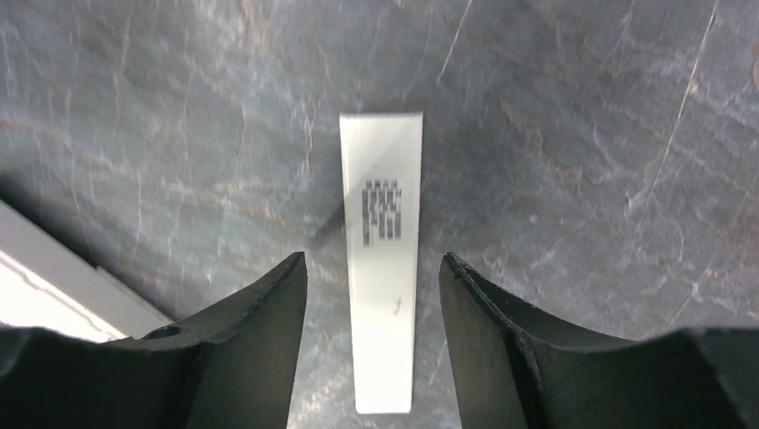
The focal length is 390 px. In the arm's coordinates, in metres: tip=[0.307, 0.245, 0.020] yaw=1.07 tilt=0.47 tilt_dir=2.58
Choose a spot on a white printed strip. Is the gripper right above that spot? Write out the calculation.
White printed strip: at (380, 138)
Going straight down, the gripper lands at: (373, 248)
Offset right in the picture ≈ 0.003 m
Offset up in the picture ≈ 0.045 m
Picture right, in the arm's axes = (cos(yaw), sin(yaw)) = (cos(1.07), sin(1.07)) = (0.480, 0.877)
Picture up, in the arm's axes = (-sin(yaw), cos(yaw)) = (-0.877, 0.480)
Move = offset right · picture right + offset up · picture up = 0.003 · (0.480, 0.877) + 0.045 · (-0.877, 0.480) = (-0.038, 0.024) m
Target = tip + move = (0.307, 0.245) + (-0.038, 0.024) = (0.269, 0.269) m
Length of the move = √((-0.038)² + 0.024²) = 0.045 m
Lined up (within 0.02 m)? 0.045 ≥ 0.02, so no
